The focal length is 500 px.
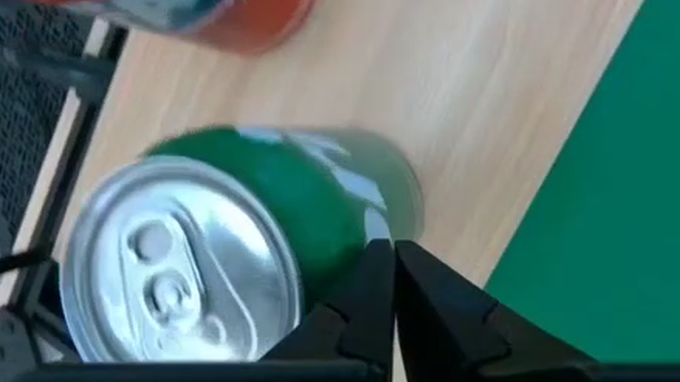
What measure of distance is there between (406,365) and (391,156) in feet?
0.40

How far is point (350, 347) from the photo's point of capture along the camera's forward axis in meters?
0.06

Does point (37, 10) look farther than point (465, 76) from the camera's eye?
Yes

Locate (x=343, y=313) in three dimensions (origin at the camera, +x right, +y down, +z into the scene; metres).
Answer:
(0.000, 0.017, 0.072)

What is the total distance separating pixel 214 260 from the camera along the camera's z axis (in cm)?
10.2

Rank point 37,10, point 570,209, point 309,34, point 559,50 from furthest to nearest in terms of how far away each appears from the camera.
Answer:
1. point 37,10
2. point 570,209
3. point 309,34
4. point 559,50

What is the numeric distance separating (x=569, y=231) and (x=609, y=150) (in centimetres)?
4.1

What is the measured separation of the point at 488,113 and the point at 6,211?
720 millimetres

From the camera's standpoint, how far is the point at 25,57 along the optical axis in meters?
0.27

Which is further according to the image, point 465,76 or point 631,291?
point 631,291

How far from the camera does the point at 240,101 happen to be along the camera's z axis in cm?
22.3

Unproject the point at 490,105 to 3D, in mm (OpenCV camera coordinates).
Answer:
(58, -33, 192)

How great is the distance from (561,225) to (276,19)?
0.16m

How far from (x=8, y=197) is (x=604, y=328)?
73.7 cm

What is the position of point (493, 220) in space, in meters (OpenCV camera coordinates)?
(0.060, 0.011, 0.197)

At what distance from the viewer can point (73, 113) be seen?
0.940 ft

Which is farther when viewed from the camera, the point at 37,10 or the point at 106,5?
the point at 37,10

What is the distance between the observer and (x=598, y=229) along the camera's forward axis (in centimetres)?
23.0

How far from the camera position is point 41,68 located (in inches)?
10.67

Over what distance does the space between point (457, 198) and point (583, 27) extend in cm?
7.8

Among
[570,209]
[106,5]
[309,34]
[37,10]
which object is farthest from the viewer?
[37,10]

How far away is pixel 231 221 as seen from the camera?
0.10m

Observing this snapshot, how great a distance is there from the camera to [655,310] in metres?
0.23
